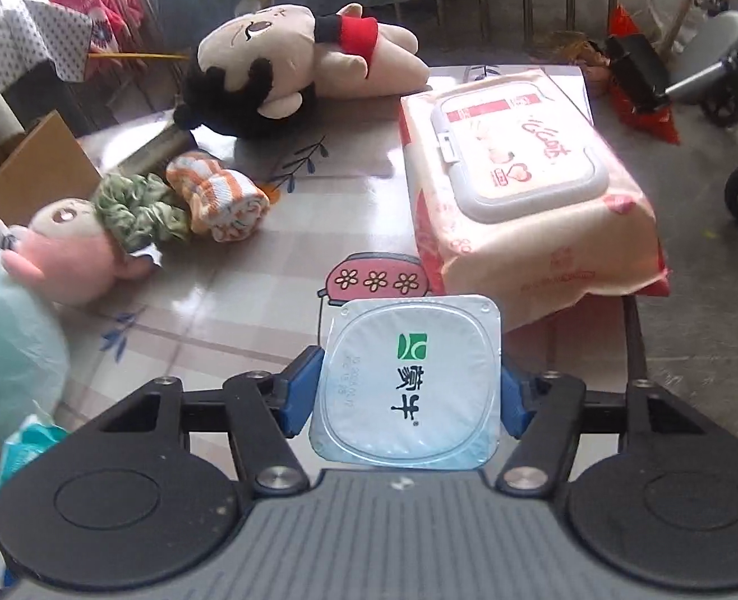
Seen from the camera, of the large black-haired plush doll at [295, 67] and the yogurt cup at [409, 381] the further one is the large black-haired plush doll.
Along the camera's viewing axis, the green scrunchie at [138, 212] is 28.8 cm out.
The distance from the camera to pixel [266, 299] is 26.5 cm.
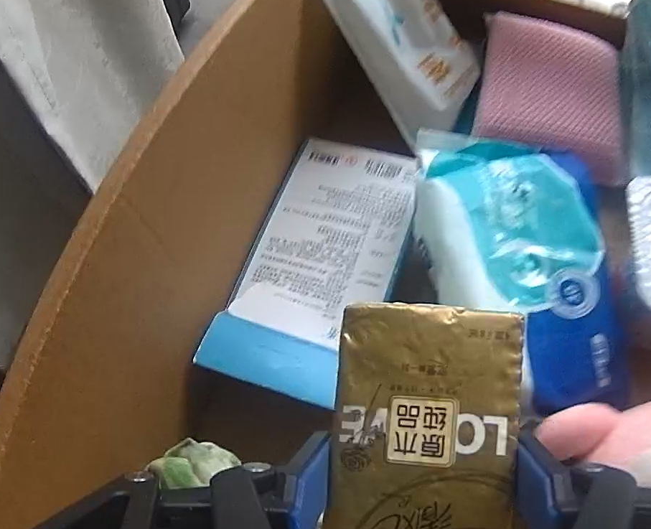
Seen from the camera, of pixel [98, 139] and the open cardboard box at [180, 203] the further one is pixel [98, 139].
Along the camera's viewing axis, pixel [113, 456] is 18.1 cm out.
The distance from the camera to pixel [466, 251] is 20.5 cm.
